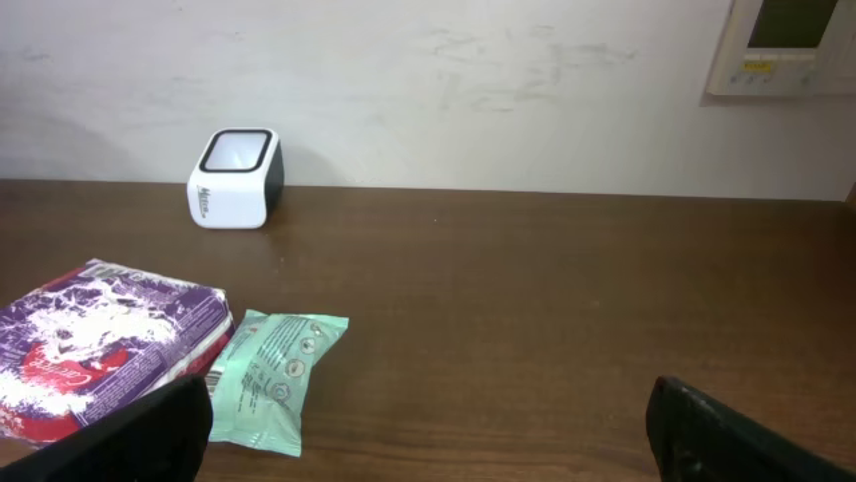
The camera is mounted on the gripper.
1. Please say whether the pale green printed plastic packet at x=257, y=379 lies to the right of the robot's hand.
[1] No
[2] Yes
[1]
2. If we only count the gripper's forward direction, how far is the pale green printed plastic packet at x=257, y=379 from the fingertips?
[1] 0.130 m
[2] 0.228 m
[1]
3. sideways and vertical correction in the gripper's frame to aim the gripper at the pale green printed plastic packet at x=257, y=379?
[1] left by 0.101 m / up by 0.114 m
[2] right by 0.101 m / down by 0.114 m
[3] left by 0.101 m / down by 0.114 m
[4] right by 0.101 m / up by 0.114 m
[3]
